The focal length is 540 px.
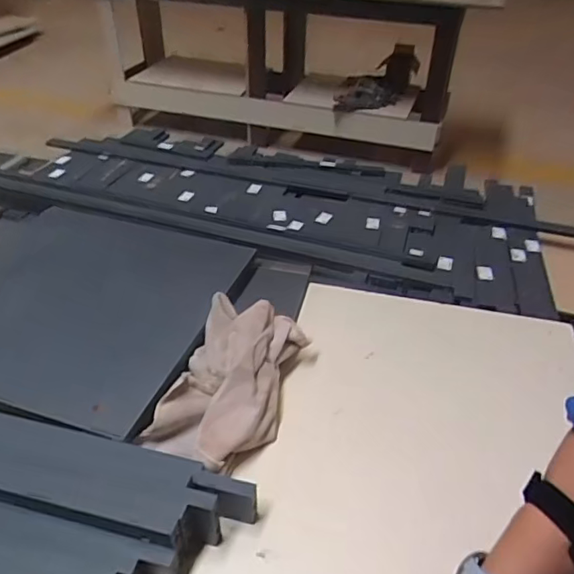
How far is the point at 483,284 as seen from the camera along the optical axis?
1.638 metres

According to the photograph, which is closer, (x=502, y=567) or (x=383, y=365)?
(x=502, y=567)

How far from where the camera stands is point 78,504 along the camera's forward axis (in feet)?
1.900

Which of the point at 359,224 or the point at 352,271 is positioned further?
the point at 359,224

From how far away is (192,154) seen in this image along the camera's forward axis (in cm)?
236.4

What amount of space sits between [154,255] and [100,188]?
117.5 centimetres

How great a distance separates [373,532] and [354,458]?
102 millimetres

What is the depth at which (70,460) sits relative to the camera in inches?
24.80

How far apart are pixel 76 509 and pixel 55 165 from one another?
2.040 metres

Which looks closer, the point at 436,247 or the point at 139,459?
the point at 139,459

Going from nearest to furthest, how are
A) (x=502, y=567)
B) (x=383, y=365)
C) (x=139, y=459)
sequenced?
1. (x=502, y=567)
2. (x=139, y=459)
3. (x=383, y=365)

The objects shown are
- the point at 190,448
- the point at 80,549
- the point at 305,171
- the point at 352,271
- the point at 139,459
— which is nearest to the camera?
the point at 80,549

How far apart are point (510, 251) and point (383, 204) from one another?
496 millimetres

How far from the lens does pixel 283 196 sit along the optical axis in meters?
2.105

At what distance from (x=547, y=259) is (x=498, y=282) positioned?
12.89 inches

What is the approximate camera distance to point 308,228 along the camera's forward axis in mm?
1878

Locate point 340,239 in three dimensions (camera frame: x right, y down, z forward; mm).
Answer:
(178, -158, 1794)

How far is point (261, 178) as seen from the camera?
7.280 feet

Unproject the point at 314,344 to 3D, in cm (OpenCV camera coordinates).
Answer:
(4.6, 9.4, 88.6)

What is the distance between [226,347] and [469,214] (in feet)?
4.817

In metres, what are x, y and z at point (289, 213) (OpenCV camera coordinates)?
(0.009, -0.270, 1.983)

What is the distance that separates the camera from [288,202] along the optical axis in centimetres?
206.2

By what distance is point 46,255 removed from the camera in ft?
3.069
